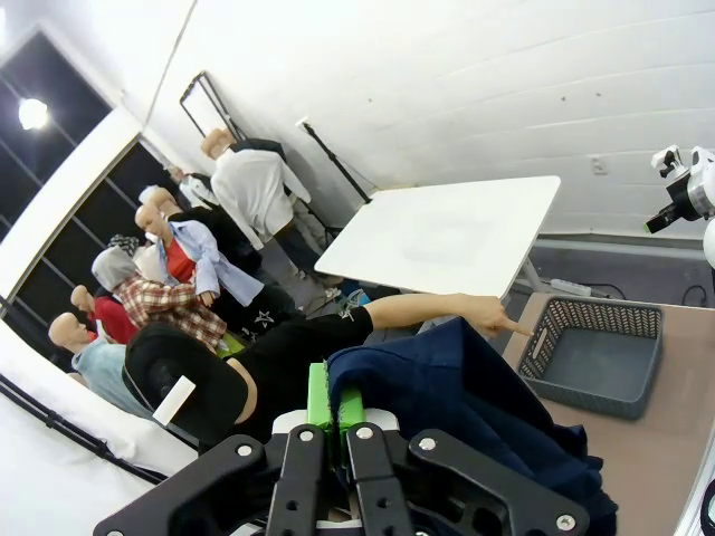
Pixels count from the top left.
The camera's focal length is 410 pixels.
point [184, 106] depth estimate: 153.0 inches
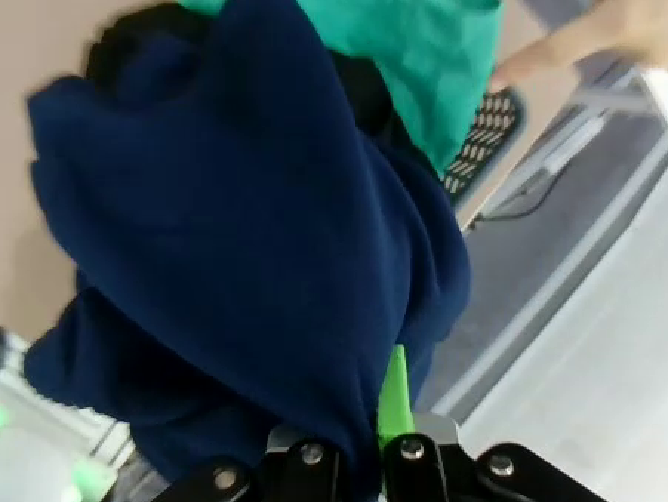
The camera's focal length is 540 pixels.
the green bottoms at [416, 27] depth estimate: 13.9 inches
